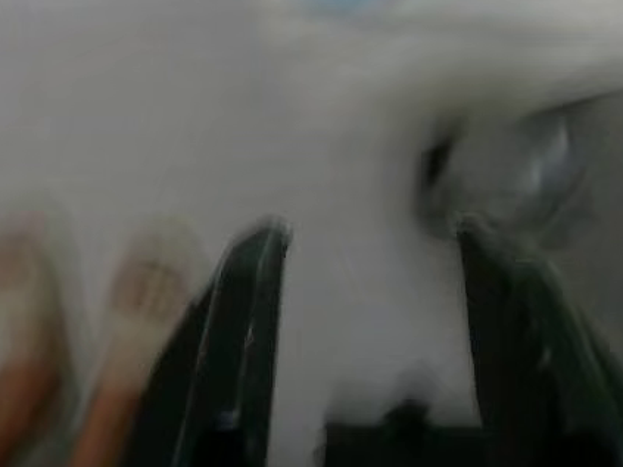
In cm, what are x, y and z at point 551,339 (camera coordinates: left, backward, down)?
(-3.0, -7.5, 1.3)

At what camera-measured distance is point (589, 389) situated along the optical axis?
0.070m

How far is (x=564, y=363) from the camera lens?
73mm

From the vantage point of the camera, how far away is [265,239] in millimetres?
101

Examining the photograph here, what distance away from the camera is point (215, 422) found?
0.223ft

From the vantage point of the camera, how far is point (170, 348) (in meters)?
0.078

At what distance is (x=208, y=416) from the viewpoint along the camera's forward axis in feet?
0.225

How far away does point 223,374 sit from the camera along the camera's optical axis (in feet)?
0.239

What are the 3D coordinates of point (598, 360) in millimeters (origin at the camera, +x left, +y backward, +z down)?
(-34, -71, 15)

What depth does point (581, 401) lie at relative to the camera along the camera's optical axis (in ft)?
0.229

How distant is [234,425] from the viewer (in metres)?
0.069

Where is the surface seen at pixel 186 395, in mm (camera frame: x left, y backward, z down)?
(14, -71, 18)

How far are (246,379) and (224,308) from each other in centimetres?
1.2
